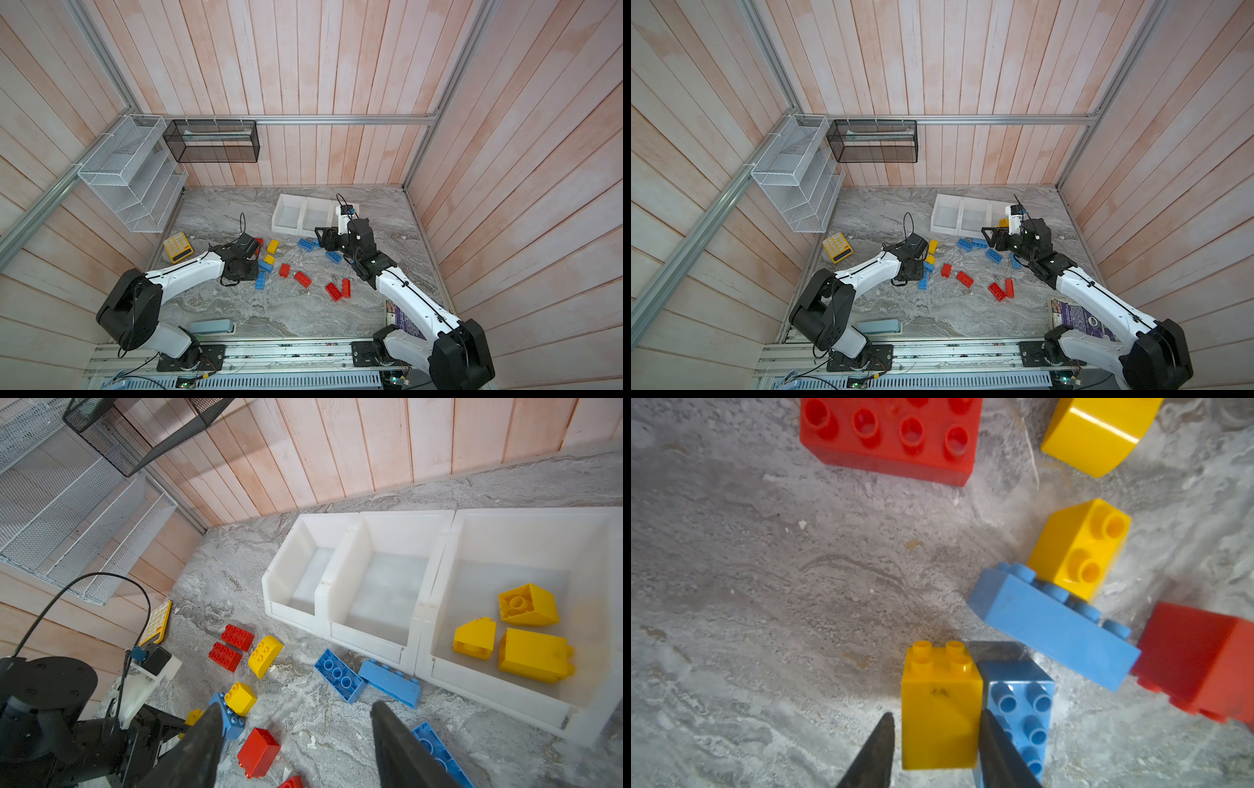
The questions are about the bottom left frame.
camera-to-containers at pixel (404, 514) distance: 29 cm
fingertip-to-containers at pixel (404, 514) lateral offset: right 15 cm
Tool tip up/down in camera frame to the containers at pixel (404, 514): up
